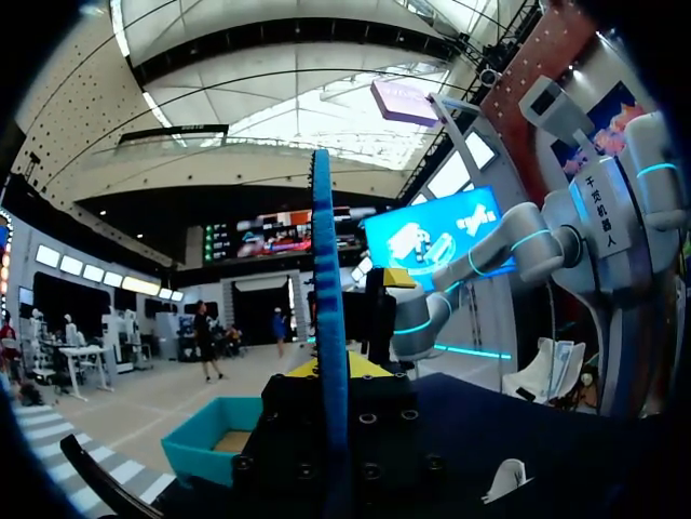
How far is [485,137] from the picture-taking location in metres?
2.427

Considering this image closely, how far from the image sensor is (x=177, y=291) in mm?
6185

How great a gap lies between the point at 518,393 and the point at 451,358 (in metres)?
2.725

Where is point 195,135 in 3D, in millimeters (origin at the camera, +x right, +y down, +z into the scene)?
(-3601, -3162, 4072)

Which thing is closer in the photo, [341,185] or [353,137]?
[353,137]

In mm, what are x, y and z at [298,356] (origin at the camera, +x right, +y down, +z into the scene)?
(-1177, 2407, 5633)

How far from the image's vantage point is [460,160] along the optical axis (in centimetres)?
295.2

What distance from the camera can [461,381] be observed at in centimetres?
78.0

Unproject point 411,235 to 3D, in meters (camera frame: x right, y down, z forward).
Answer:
(0.499, -0.216, 1.599)

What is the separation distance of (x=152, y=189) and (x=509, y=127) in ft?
25.250

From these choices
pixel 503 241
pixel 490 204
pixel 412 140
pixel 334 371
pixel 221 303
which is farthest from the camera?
pixel 221 303

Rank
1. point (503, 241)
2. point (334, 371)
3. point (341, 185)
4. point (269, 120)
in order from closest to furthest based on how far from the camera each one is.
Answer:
point (334, 371)
point (503, 241)
point (269, 120)
point (341, 185)

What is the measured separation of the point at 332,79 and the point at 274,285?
5.861 meters

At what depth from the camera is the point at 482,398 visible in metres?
0.571

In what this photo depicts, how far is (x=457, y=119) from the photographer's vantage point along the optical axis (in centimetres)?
314.3

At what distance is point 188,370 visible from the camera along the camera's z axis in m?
4.264

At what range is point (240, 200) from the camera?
6.014m

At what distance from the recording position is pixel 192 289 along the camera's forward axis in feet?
20.836

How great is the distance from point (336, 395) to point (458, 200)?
5.653 ft

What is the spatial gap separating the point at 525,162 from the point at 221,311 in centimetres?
796.2

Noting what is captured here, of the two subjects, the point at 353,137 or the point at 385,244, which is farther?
the point at 353,137

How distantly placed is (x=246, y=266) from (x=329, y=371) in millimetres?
7500

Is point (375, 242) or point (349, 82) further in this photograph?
point (349, 82)
